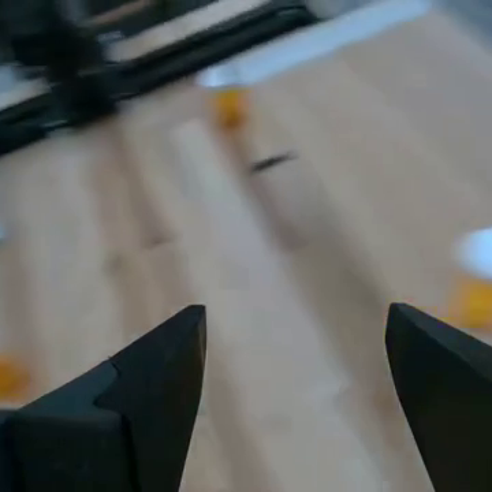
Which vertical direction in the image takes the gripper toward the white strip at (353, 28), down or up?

up

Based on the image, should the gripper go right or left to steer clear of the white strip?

left

